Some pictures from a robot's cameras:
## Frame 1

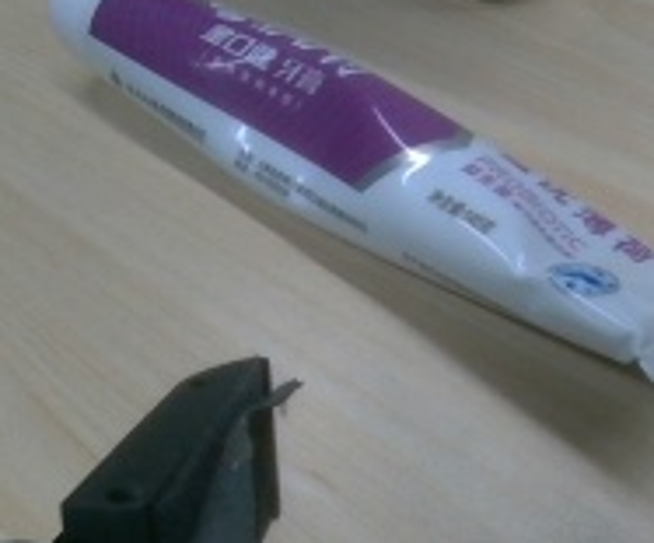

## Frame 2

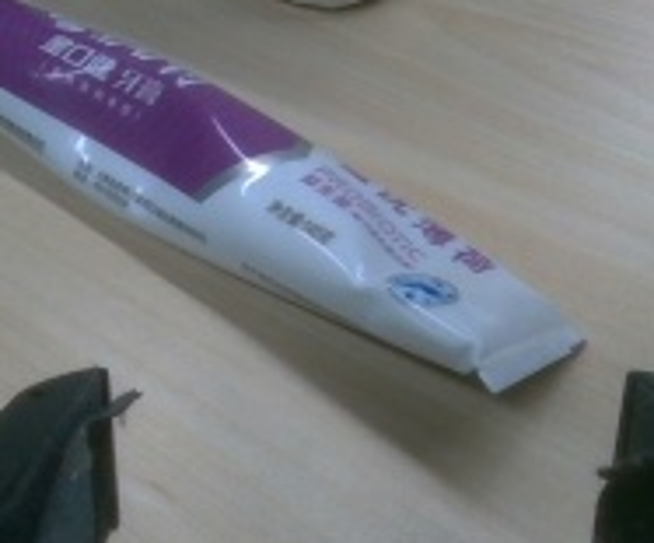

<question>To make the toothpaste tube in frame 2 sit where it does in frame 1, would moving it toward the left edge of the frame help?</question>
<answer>no</answer>
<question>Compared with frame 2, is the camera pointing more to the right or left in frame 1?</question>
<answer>left</answer>
